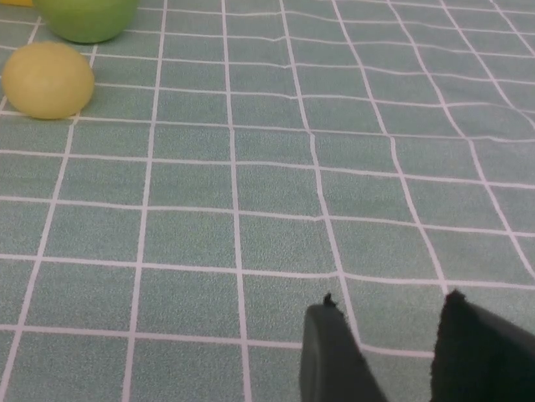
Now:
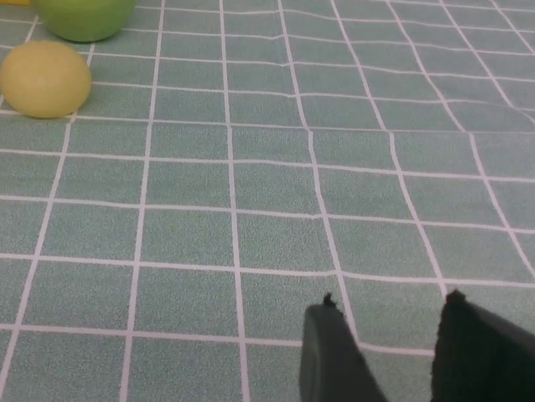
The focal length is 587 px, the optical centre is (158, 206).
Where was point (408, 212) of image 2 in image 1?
[409, 214]
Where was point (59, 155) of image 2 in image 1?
[62, 156]
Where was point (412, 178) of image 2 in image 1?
[414, 181]
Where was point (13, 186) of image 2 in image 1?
[16, 187]
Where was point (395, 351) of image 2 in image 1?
[396, 353]
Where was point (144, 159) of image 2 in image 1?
[146, 160]
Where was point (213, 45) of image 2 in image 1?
[215, 47]
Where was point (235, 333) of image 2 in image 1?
[237, 335]
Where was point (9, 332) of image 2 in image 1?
[12, 333]
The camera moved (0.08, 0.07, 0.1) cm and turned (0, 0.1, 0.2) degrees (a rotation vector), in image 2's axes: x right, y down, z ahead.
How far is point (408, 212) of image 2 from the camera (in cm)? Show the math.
In image 1: (409, 214)
Lens distortion: small
With the camera's turn undone = (409, 214) rotated by (0, -0.1, -0.2) degrees = (408, 213)
Shift in y = 213 - 212 = 1 px, too small to triangulate
Estimated depth ≈ 28.2 cm
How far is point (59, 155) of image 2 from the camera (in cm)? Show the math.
In image 1: (62, 156)
Lens distortion: small
With the camera's turn undone = (62, 156) rotated by (0, -0.1, -0.2) degrees = (61, 156)
Shift in x = 61 - 59 = 2 px, too small to triangulate
Estimated depth ≈ 34.7 cm
